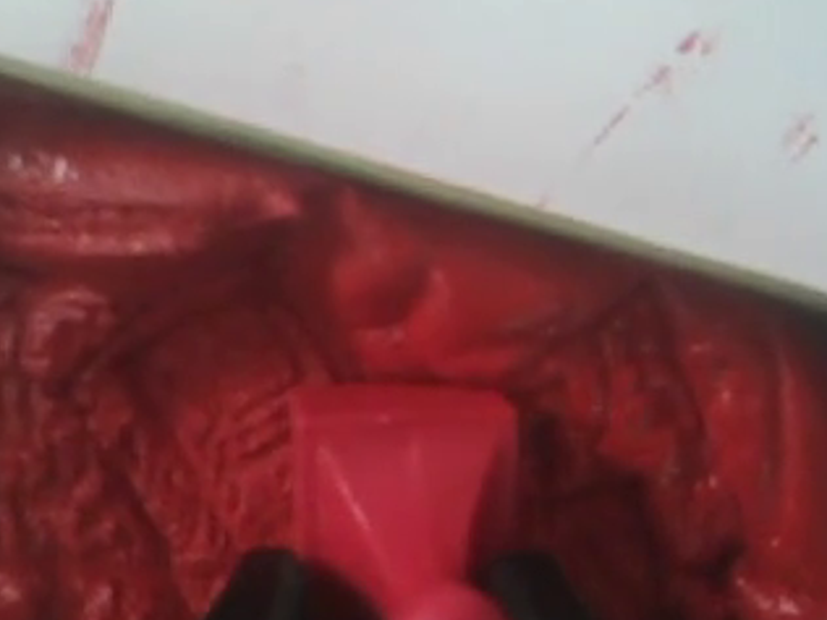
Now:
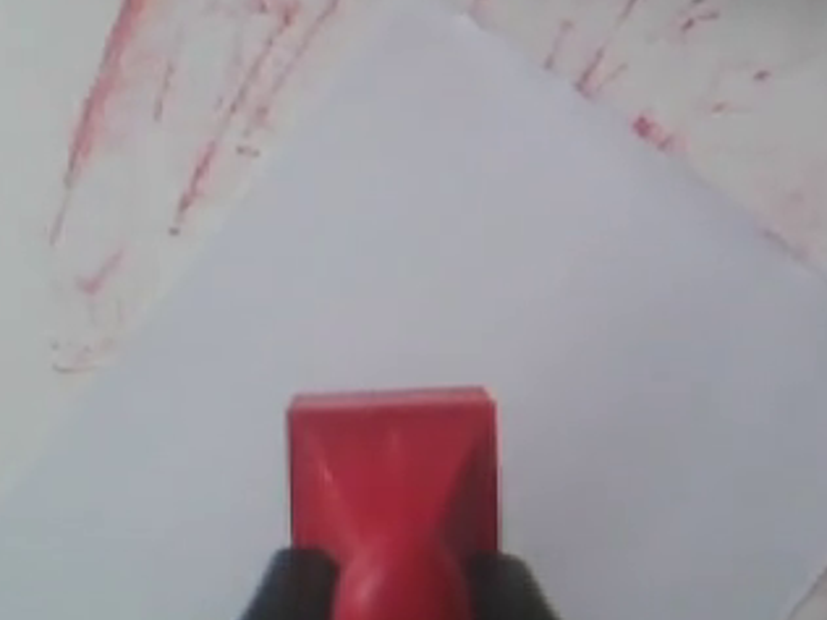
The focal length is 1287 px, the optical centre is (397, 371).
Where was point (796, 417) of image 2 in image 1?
out of view
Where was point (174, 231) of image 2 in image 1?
out of view
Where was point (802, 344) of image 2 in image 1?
out of view
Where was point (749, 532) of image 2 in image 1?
out of view
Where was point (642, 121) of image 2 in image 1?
out of view
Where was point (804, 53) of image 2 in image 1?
out of view
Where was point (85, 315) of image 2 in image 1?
out of view
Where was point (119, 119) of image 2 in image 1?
out of view
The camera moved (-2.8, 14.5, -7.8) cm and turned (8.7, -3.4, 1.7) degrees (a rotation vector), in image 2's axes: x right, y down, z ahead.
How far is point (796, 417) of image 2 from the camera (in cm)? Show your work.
Match in image 1: out of view, so can't triangulate
Depth: about 19.0 cm
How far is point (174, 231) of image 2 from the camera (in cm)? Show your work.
Match in image 1: out of view, so can't triangulate
Depth: about 18.8 cm
